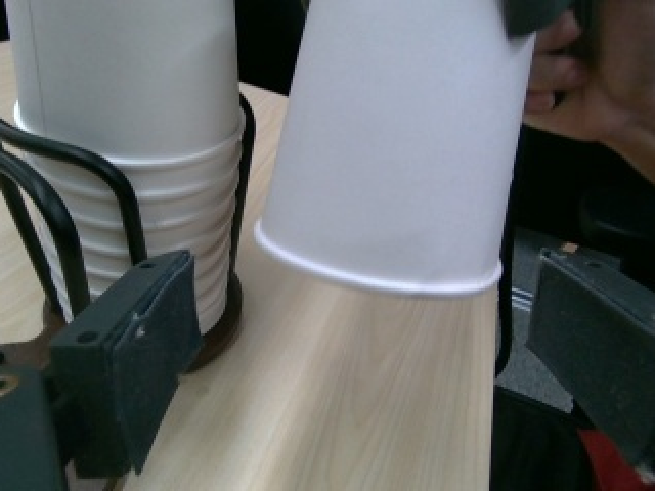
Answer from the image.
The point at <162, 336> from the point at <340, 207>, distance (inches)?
2.4 in
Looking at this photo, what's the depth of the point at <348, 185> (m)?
0.120 m
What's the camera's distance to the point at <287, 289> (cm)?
30.1 cm
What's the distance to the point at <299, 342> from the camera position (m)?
0.267 m
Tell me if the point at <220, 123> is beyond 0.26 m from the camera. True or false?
False
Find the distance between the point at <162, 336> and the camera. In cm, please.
7.9 cm
